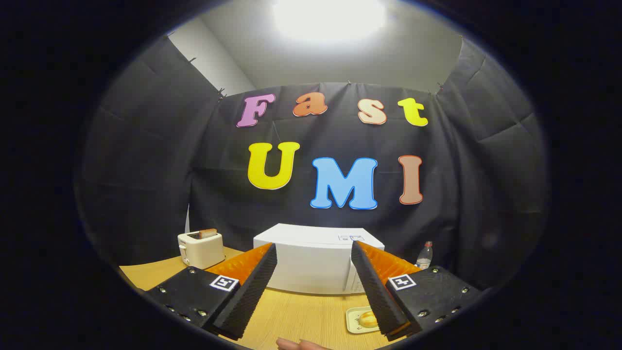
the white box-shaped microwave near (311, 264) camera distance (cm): 40.6
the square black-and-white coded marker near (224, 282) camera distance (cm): 6.2
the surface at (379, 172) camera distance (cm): 78.8
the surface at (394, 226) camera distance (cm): 71.9
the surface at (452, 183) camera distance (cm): 69.3
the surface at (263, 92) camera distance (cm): 101.9
